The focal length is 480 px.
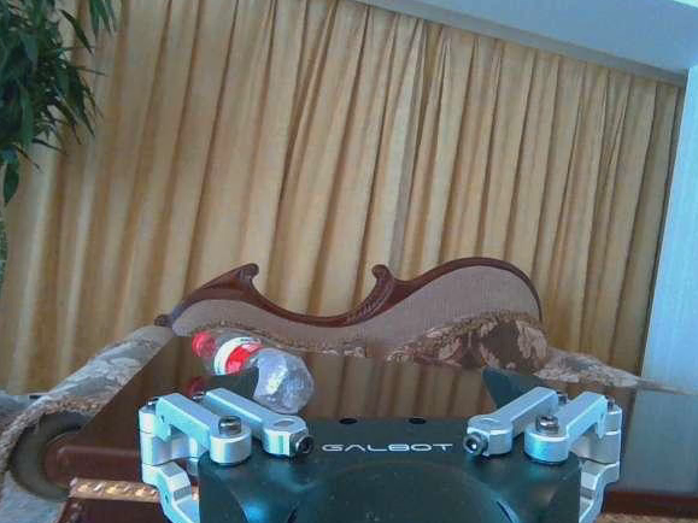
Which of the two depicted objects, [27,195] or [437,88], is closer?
[27,195]

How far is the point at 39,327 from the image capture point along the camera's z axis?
228.0 cm

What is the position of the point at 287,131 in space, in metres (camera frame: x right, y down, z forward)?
(-0.320, -0.676, 2.482)

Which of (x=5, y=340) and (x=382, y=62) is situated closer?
(x=5, y=340)

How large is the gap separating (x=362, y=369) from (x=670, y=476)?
426mm

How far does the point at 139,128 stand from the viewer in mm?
2359

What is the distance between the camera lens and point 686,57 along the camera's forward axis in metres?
2.44

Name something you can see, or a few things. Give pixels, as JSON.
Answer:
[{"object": "bottle", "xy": [247, 360]}]

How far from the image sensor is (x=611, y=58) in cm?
276.5

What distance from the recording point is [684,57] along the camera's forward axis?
244.5 centimetres

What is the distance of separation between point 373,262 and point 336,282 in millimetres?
225

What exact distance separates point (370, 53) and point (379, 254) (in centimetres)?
109.6

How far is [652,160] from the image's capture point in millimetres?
2939

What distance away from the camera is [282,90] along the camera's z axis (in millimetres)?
2475

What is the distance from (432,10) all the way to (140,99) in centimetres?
158.1

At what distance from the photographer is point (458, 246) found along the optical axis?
9.023 feet

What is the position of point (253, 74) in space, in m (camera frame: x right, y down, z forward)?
(-0.495, -0.976, 2.474)

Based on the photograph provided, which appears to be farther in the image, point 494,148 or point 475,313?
point 494,148
